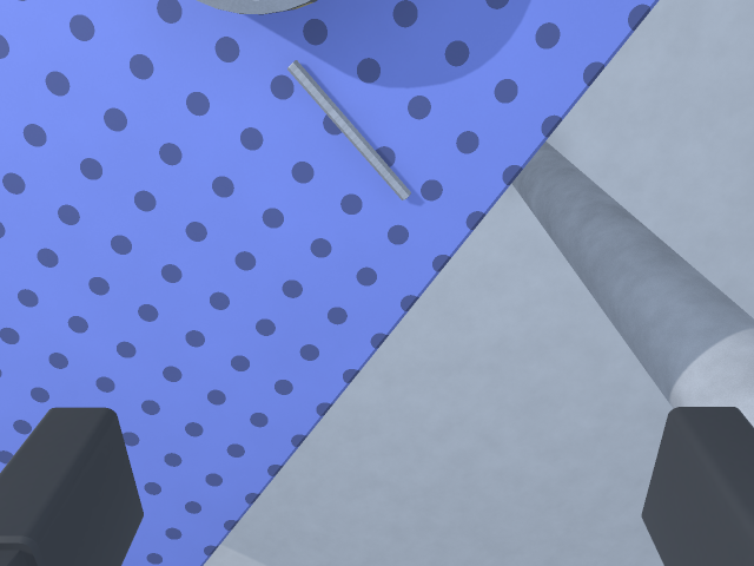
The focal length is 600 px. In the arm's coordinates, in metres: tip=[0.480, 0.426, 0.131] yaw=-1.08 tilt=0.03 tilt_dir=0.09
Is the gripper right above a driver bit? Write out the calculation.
Driver bit: at (348, 129)
Spot straight below the gripper: (382, 164)
Gap right in the picture ≈ -0.014 m
Gap up in the picture ≈ 0.014 m
Picture right, in the arm's axes = (cos(yaw), sin(yaw)) = (cos(-1.08), sin(-1.08)) = (0.471, -0.882)
Picture up, in the arm's axes = (-sin(yaw), cos(yaw)) = (0.882, 0.471)
Move = gap right * picture right + gap up * picture up = -0.014 * (0.471, -0.882) + 0.014 * (0.882, 0.471) = (0.006, 0.019) m
New position = tip + move = (0.480, 0.426) + (0.006, 0.019) = (0.486, 0.445) m
Length of the move = sqrt(0.006^2 + 0.019^2) = 0.01992 m
Lined up (within 0.02 m)? 0.01992 < 0.02, so yes
